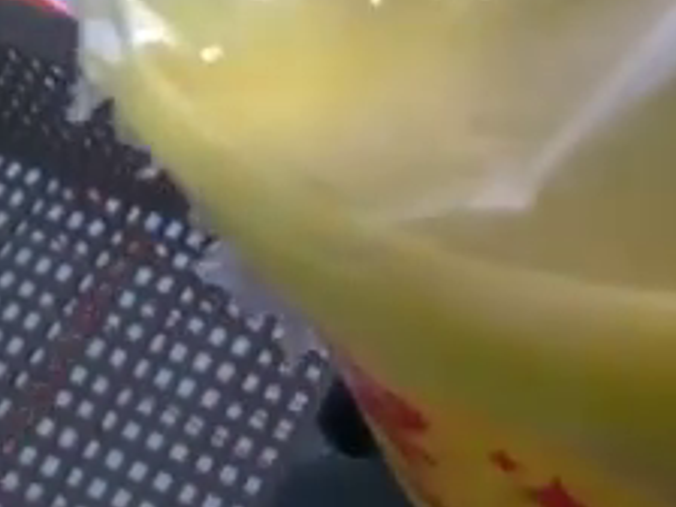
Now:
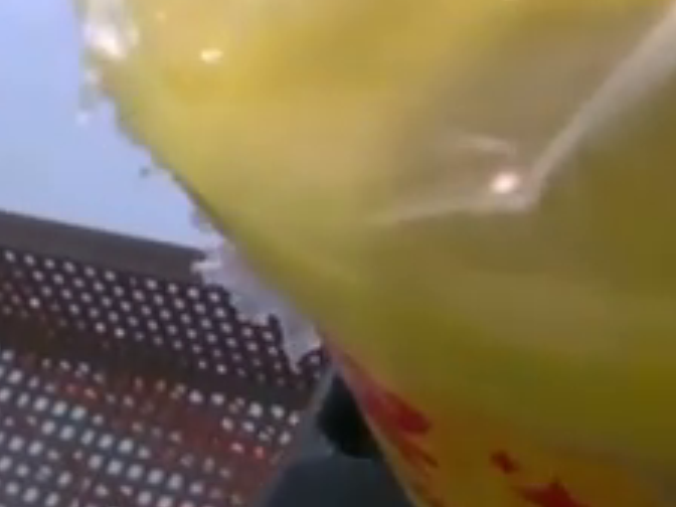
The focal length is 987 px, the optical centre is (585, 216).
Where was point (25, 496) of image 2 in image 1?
[187, 420]
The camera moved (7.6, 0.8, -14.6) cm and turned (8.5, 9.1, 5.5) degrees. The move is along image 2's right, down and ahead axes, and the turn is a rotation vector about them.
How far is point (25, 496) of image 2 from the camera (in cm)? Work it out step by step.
Same point in image 1: (187, 420)
Lens distortion: too large to triangulate
Depth by eye ≈ 46.1 cm
